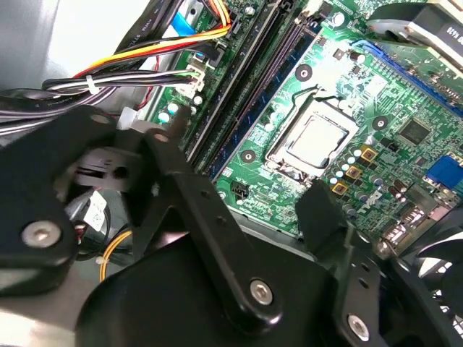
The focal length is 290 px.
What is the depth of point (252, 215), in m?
0.265
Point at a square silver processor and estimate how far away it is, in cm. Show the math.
Pixel: (317, 131)
Edge pixels: (295, 168), (333, 107)
Size in pixels = √((333 − 295)² + (168 − 107)²) = 72 px
Real size ≈ 5.4 cm
Depth = focal length × real size / size in pixels = 290 × 5.4 / 72 = 21.8 cm
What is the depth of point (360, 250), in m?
0.103
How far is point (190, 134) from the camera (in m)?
0.212
